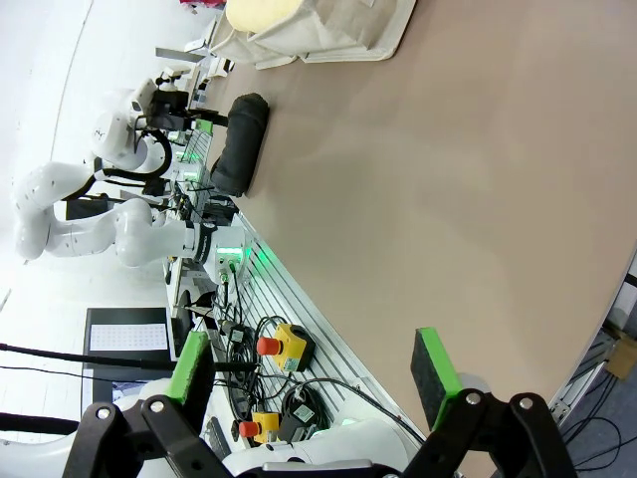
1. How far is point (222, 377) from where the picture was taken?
106.0 centimeters
